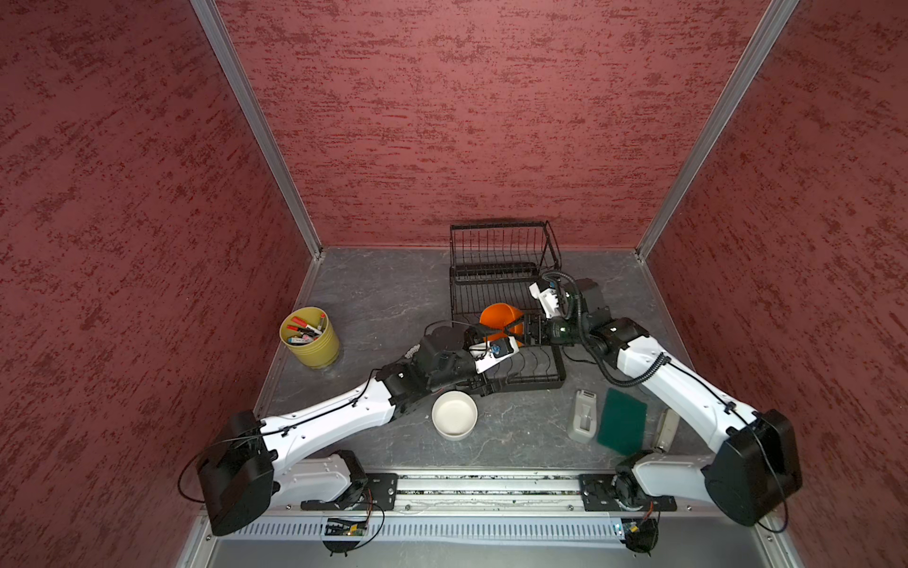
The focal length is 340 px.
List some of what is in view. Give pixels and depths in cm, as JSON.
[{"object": "green sponge pad", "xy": [622, 424], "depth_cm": 85.2}]
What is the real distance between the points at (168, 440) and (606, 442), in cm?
92.5
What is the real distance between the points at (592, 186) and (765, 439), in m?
0.79
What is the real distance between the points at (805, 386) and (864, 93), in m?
0.54
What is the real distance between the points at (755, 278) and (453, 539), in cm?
88.8
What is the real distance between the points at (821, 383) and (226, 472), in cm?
99.8
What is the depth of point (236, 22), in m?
0.75
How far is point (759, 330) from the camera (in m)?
0.79
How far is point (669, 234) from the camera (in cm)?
114.0
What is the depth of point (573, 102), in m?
0.87
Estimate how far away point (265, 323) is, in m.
0.97
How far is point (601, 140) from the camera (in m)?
0.95
